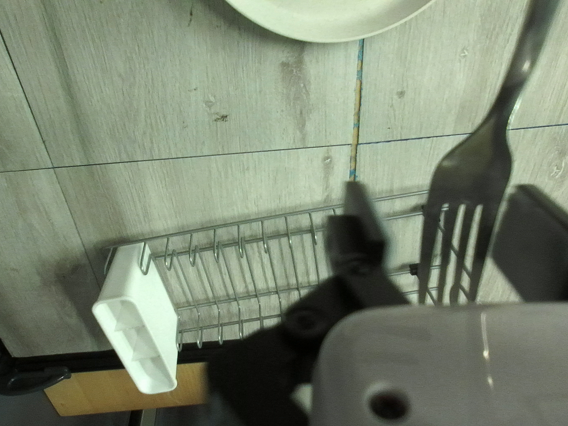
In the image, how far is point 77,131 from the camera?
0.41m

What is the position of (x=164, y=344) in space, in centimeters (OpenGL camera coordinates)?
(-13.4, -14.7, -47.2)

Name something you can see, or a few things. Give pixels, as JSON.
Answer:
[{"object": "fork", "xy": [476, 168]}]

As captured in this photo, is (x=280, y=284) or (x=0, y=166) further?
(x=280, y=284)

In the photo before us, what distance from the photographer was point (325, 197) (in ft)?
1.57

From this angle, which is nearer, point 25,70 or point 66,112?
point 25,70

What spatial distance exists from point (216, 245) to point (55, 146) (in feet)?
0.66

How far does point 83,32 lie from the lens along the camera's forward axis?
1.171 feet

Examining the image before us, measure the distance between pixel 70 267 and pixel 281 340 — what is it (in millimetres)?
480

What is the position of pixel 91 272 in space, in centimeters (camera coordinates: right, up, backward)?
(-23.7, -7.3, -51.3)

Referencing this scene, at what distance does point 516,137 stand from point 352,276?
427 mm

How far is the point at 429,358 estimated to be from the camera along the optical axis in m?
0.07

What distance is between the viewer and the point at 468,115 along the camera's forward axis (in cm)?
43.8

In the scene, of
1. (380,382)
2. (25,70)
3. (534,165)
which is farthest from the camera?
(534,165)

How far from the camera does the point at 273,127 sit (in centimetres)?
42.5

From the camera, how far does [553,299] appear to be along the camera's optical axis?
12.6 cm

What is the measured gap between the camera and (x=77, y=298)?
1.757ft
